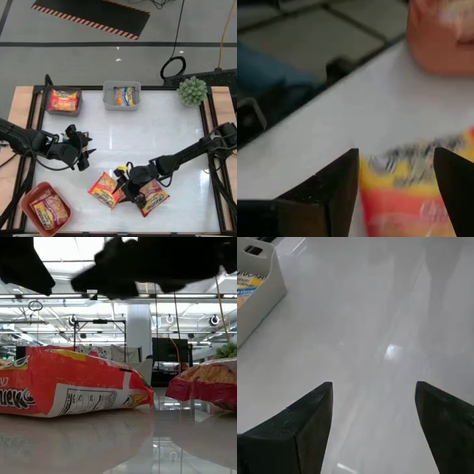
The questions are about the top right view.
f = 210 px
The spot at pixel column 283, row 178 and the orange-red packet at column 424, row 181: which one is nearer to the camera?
orange-red packet at column 424, row 181

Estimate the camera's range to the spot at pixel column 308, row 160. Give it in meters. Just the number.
0.204

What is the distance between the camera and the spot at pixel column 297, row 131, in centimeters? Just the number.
22.5

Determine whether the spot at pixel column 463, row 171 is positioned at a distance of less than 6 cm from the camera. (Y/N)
N

